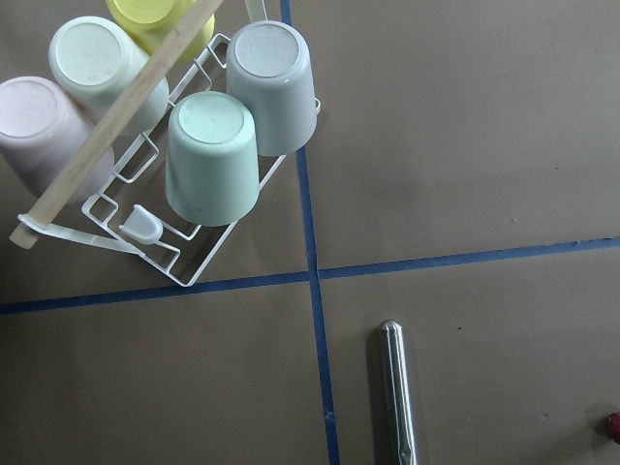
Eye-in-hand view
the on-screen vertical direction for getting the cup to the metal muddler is down
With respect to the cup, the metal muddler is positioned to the right in the frame.
